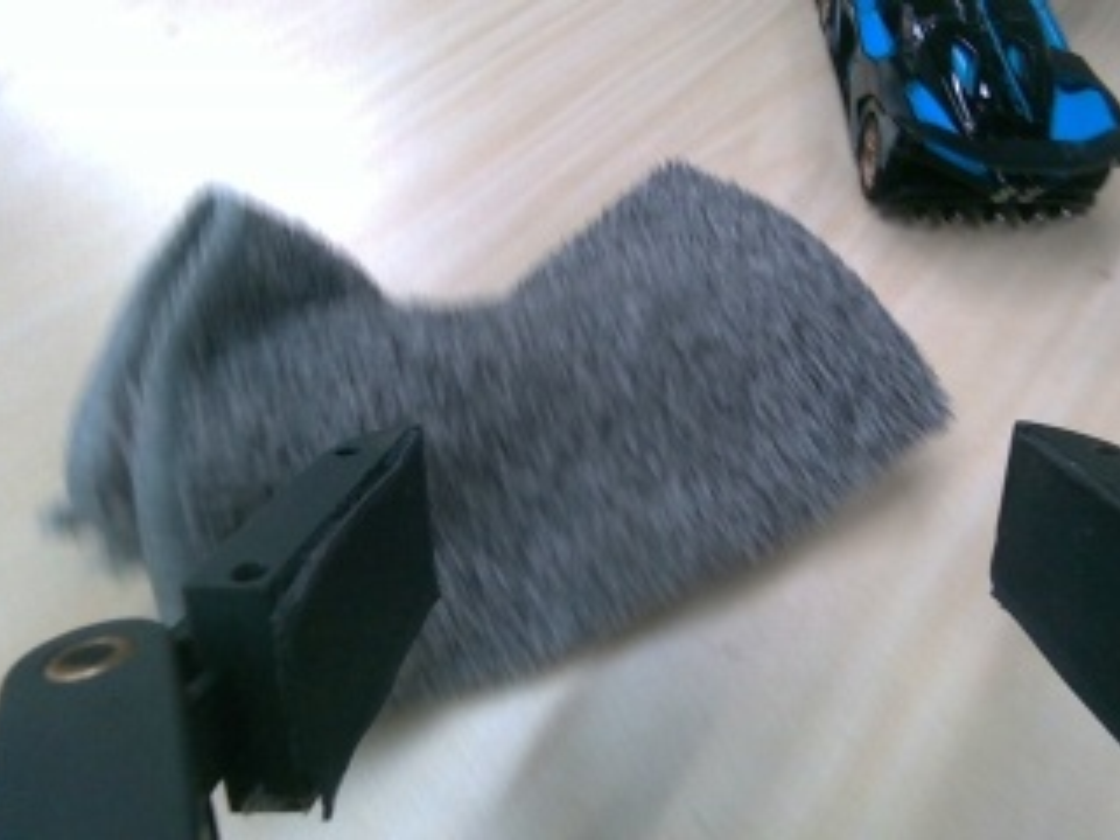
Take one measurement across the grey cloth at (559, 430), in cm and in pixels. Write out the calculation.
True size ≈ 18.1 cm
Endpoints: (70, 457), (947, 410)
Apparent size = √((947 - 70)² + (457 - 410)²) = 878 px
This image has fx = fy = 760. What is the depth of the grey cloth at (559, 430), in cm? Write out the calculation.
Distance = focal length × true size / apparent size = 760 × 18.1 / 878 = 15.7 cm
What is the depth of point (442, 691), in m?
0.148
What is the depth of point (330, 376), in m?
0.152
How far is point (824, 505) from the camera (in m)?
0.163
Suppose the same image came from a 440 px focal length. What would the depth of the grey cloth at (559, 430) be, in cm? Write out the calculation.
Distance = focal length × true size / apparent size = 440 × 18.1 / 878 = 9.1 cm
